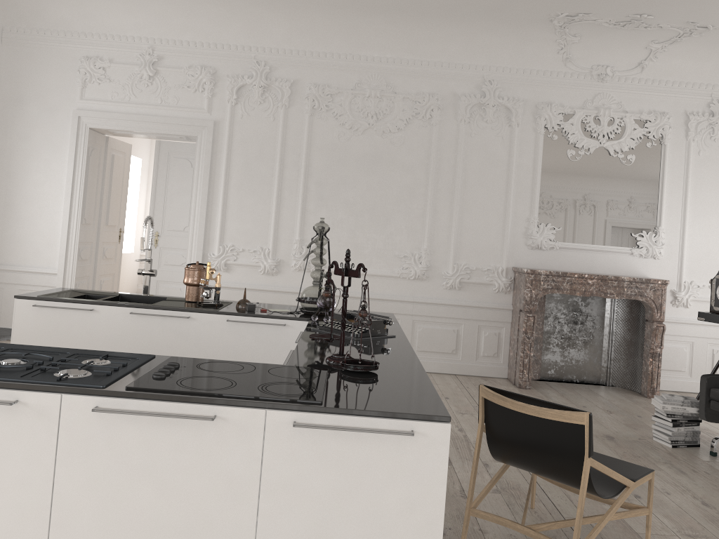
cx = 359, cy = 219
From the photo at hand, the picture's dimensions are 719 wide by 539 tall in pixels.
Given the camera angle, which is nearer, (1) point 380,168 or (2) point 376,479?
(2) point 376,479

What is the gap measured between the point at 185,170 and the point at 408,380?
5689 millimetres

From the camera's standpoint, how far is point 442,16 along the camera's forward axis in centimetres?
652

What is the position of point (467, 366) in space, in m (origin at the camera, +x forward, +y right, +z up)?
(6.86, 1.19, -1.62)

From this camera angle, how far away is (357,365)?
2.44m

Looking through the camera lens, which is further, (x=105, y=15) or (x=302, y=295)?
(x=105, y=15)

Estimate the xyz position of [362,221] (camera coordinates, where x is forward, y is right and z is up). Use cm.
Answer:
(692, 4, -2)

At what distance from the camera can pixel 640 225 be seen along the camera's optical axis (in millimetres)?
6963

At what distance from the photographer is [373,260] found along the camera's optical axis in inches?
272

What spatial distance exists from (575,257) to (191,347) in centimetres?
461

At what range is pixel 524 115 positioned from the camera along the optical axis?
6978mm

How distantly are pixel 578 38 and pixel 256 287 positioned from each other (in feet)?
14.6

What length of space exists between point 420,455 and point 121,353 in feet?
4.14

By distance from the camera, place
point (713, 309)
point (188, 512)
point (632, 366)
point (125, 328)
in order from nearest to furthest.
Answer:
point (188, 512), point (125, 328), point (713, 309), point (632, 366)

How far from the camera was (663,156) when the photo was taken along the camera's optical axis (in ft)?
22.9

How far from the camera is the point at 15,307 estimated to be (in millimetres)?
3939

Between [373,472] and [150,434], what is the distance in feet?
2.29

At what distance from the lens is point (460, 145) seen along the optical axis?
6.93 metres

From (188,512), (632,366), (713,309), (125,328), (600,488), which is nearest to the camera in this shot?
(188,512)

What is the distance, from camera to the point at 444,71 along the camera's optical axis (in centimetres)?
696

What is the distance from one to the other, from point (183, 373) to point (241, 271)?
4730mm

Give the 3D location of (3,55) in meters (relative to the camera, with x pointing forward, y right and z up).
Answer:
(6.92, -3.96, 1.83)

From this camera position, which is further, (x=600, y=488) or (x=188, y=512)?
(x=600, y=488)
